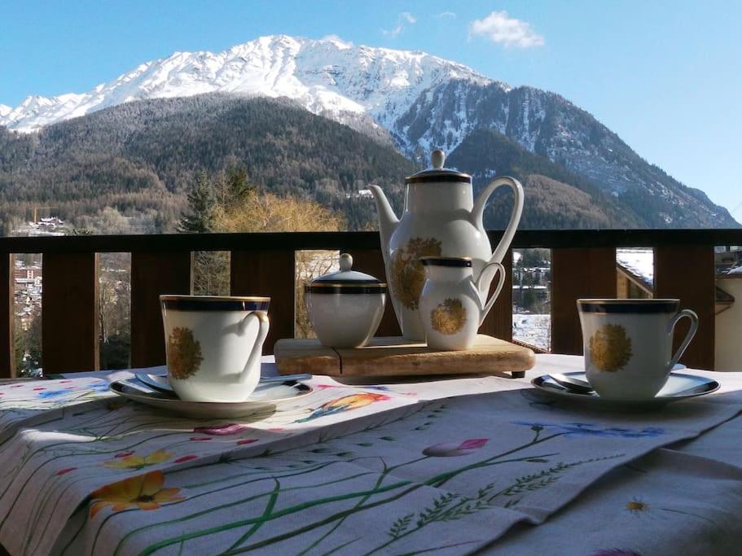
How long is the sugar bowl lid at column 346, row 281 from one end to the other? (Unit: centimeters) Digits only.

8.0

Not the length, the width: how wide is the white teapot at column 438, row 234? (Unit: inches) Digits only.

6.4

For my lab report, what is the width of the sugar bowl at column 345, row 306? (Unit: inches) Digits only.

3.6

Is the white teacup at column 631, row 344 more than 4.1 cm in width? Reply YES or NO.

YES

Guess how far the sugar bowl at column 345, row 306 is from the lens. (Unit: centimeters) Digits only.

98.2

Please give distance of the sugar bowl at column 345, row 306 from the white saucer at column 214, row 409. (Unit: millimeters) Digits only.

262

